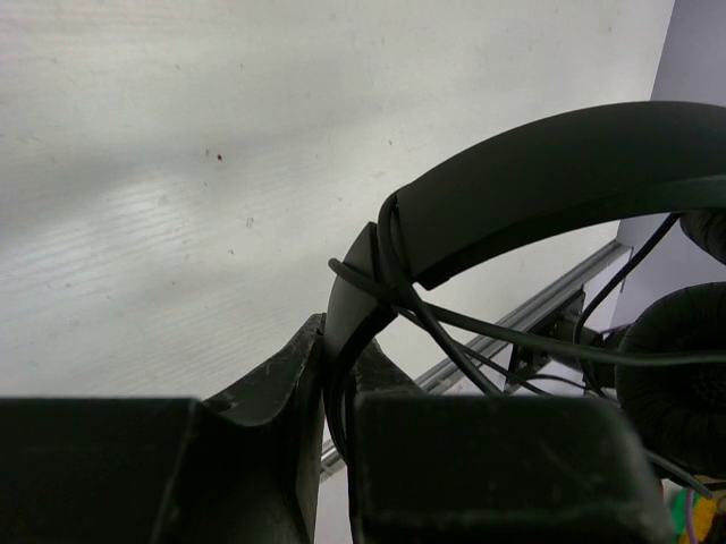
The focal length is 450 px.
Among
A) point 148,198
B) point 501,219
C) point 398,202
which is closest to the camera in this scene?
point 501,219

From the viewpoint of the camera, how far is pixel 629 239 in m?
0.78

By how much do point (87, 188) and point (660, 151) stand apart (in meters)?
0.20

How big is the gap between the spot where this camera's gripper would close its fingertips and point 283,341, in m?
0.16

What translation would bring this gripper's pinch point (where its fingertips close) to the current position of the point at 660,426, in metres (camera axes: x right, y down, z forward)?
(0.116, 0.037, 0.009)

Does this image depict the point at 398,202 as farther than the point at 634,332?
No

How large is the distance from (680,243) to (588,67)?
0.42 m

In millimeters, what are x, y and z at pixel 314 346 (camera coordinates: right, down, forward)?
(-10, 18, 113)

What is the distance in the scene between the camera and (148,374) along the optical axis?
0.24m

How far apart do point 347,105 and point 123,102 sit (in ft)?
0.42

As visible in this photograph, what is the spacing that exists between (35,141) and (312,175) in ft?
0.46

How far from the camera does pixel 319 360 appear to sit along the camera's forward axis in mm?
107

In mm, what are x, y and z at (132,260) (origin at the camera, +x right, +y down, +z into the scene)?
(-107, -8, 214)

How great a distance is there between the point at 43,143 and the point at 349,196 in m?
0.17

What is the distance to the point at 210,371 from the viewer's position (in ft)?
0.88

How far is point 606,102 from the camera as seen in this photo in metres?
0.53

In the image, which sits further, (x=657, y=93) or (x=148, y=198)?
(x=657, y=93)

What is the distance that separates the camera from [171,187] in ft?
0.71

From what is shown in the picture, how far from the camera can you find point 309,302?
304 mm

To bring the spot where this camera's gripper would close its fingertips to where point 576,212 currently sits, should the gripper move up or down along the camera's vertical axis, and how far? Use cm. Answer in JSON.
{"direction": "up", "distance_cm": 2.7}

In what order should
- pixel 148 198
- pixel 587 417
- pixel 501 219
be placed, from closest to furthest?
pixel 587 417, pixel 501 219, pixel 148 198

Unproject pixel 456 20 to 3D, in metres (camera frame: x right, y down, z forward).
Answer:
(0.072, -0.180, 0.310)

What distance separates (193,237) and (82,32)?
0.10 meters

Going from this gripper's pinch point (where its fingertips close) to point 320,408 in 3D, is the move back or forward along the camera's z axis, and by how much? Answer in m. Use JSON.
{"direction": "back", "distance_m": 0.041}

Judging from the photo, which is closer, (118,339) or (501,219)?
(501,219)

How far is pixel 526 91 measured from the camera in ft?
1.31

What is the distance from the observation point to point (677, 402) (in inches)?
6.15
